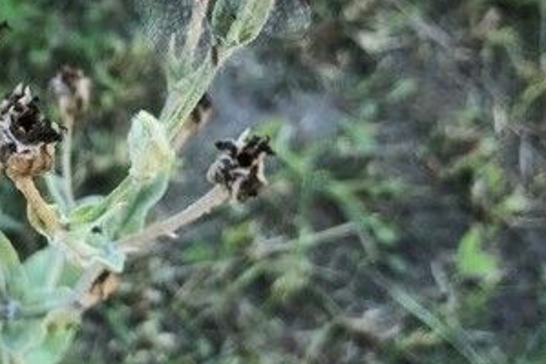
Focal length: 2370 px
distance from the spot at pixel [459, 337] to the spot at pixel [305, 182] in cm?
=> Between the spot at pixel [459, 337] and the spot at pixel [305, 182], the distance is 4.9 centimetres.
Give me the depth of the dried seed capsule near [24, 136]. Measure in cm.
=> The image puts the dried seed capsule near [24, 136] at a depth of 32.9 centimetres.
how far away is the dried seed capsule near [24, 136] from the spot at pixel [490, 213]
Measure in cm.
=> The straight-line distance between the spot at pixel [490, 213] and the dried seed capsule near [24, 136] is 22.6 centimetres.
